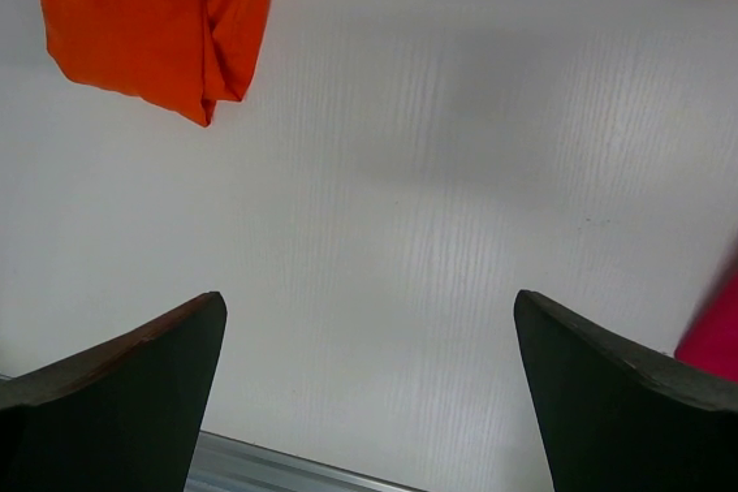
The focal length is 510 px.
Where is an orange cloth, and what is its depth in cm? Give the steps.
Pixel: (155, 8)
Opposite edges: (46, 24), (263, 24)
Span in the image = 263 - 46 = 217 px
Real span ≈ 13.7 cm
Distance = focal length · real span / span in the image = 510 · 13.7 / 217 = 32.2 cm
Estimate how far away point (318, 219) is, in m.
0.383
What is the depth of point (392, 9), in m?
0.320
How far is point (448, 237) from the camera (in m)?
0.362
